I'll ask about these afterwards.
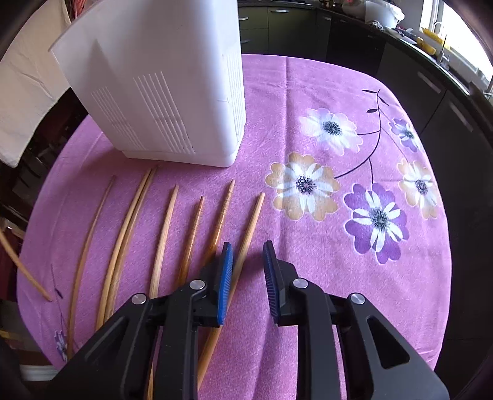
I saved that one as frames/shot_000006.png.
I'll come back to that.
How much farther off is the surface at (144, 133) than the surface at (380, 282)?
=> 2.4 cm.
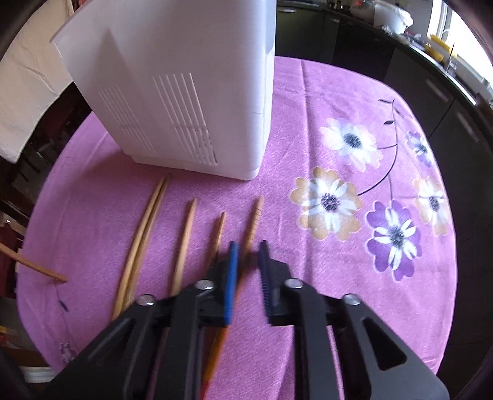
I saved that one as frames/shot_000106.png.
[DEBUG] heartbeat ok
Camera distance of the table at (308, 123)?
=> 18.3 cm.
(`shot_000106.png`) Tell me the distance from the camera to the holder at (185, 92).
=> 8.1 cm.
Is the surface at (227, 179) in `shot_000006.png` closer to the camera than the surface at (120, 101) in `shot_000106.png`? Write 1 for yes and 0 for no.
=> 0
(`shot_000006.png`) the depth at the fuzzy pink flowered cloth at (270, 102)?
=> 20.3 cm.
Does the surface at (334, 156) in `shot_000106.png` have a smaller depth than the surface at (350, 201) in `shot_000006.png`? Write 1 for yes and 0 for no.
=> 0
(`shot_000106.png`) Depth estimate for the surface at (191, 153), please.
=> 13.1 cm.
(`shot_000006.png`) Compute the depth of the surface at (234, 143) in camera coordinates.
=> 14.3 cm.
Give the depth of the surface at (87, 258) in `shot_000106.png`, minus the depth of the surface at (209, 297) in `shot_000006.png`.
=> 5.4 cm.
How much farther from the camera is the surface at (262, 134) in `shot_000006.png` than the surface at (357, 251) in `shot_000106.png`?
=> 5.6 cm.
